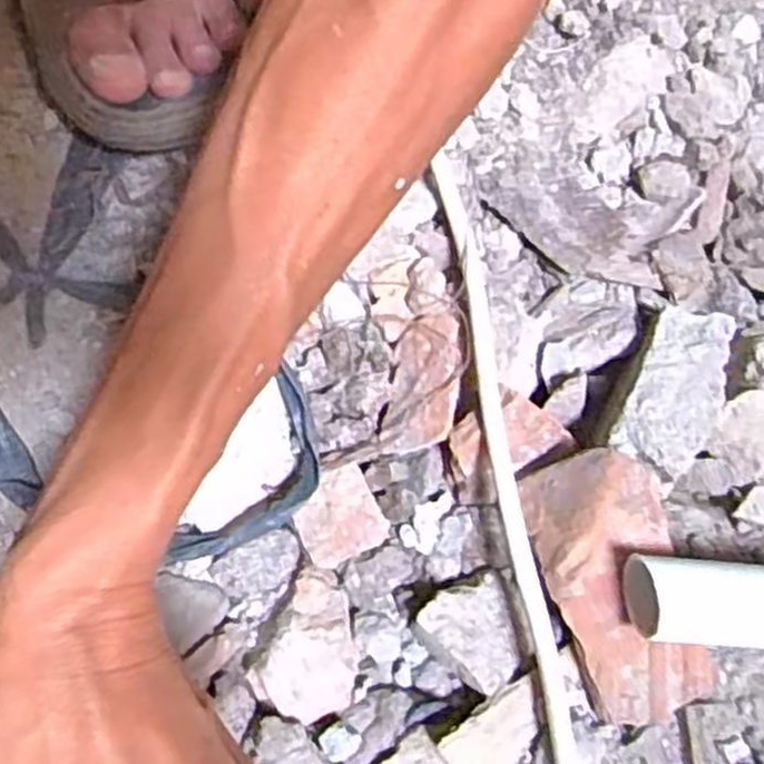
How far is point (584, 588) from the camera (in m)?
0.346
